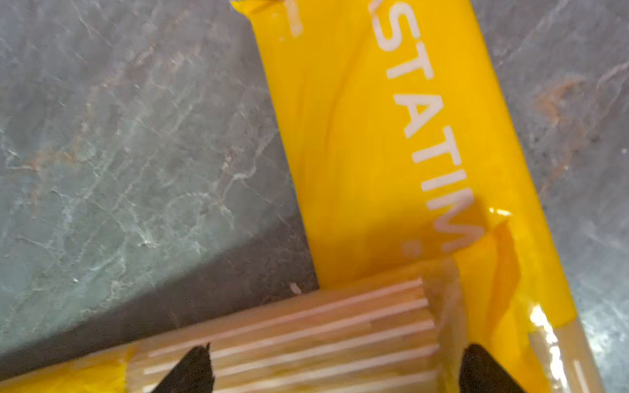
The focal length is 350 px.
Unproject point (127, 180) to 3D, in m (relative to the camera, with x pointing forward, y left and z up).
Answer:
(0.184, 0.095, 0.008)

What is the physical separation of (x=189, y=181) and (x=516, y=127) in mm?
147

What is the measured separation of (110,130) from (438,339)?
0.594 ft

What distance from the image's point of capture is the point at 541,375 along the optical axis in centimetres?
10.7

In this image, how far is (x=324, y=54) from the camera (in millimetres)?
129

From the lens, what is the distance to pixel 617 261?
121 mm

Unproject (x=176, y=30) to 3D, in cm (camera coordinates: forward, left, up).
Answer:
(17.6, 7.0, 8.0)

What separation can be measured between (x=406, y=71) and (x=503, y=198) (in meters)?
0.052

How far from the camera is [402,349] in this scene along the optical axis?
10.1cm

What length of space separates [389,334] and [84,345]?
16.7 cm

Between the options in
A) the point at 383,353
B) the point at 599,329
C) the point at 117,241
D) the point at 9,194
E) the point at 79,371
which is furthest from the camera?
the point at 9,194

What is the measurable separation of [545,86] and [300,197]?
104 mm

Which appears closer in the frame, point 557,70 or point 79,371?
point 557,70

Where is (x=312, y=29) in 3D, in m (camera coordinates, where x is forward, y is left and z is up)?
(0.131, 0.000, 0.061)

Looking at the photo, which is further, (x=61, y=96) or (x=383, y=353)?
(x=61, y=96)

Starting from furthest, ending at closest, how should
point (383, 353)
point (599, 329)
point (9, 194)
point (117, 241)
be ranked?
point (9, 194)
point (117, 241)
point (599, 329)
point (383, 353)

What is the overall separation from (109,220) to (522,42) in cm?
20.7

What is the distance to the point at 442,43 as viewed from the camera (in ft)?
0.377

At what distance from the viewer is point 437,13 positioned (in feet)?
0.378

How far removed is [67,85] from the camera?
0.195m

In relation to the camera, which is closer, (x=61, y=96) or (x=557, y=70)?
(x=557, y=70)

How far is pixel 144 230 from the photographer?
180mm

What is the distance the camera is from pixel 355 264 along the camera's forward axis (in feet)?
0.423
